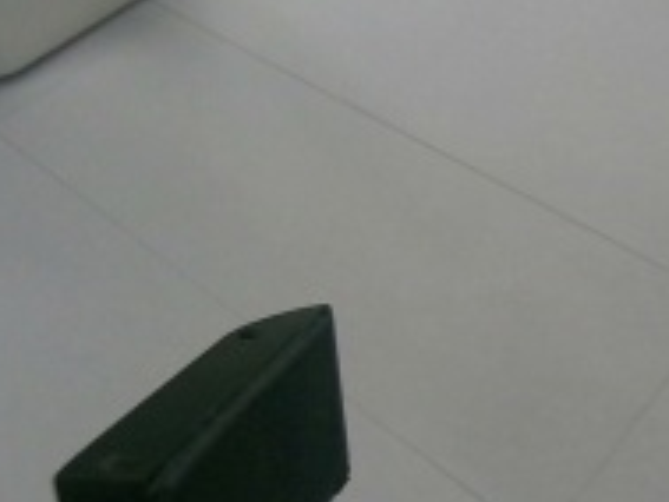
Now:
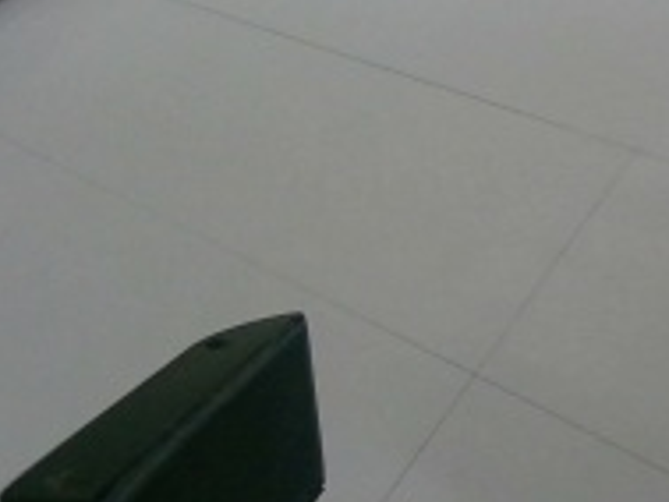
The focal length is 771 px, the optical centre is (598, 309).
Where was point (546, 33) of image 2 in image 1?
[640, 150]
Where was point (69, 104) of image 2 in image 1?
[141, 162]
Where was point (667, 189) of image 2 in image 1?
out of view
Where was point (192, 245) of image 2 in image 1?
hidden
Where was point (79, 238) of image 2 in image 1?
[136, 318]
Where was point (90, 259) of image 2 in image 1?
[145, 344]
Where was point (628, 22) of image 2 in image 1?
out of view
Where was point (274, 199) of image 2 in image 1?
[340, 303]
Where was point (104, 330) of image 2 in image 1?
hidden
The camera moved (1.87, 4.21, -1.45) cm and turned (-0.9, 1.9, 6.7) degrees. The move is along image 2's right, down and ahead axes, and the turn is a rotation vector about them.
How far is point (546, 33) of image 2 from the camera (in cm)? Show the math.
Same point in image 1: (640, 150)
Lens distortion: small
Corrected for the turn = (640, 150) rotated by (0.9, -1.9, -6.7) degrees = (595, 135)
Shift in y = 135 - 33 = 102 px
Pixels from centre = 135 - 309 = -174 px
Depth = (focal length * move down - pixels from centre * move ahead) / shift = (771 * 4.21 - (-174) * (-1.45)) / 102 = (3245.91 - 252.3) / 102 = 2993.61 / 102 = 29.3 cm
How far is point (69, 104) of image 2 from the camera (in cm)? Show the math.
Same point in image 1: (141, 162)
Lens distortion: small
Corrected for the turn = (141, 162) rotated by (0.9, -1.9, -6.7) degrees = (89, 203)
Shift in y = 203 - 104 = 99 px
Pixels from centre = 203 - 309 = -106 px
Depth = (focal length * move down - pixels from centre * move ahead) / shift = (771 * 4.21 - (-106) * (-1.45)) / 99 = (3245.91 - 153.7) / 99 = 3092.21 / 99 = 31.2 cm
